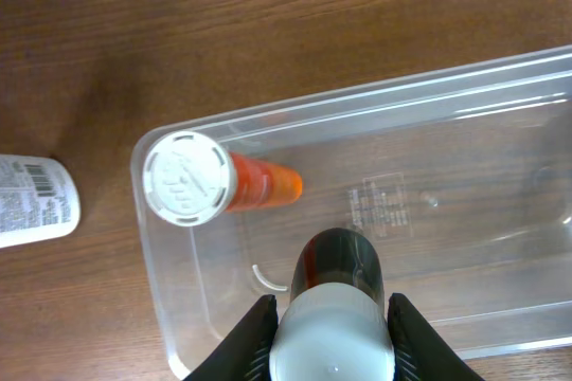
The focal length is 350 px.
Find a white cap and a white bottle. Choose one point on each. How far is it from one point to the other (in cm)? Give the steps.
White cap: pixel (189, 169), depth ≈ 12.3 cm
White bottle: pixel (37, 197), depth ≈ 23.8 cm
Offset across the image ≈ 15.7 cm
Depth offset = 23.8 - 12.3 = 11.5 cm
Straight-line distance = sqrt(offset across the image^2 + depth offset^2) = sqrt(15.7^2 + 11.5^2) = 19.5 cm
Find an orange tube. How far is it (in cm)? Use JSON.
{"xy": [268, 181], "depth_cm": 17.3}
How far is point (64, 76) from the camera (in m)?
0.28
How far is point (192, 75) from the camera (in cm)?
26.8
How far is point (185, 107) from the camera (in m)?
0.27
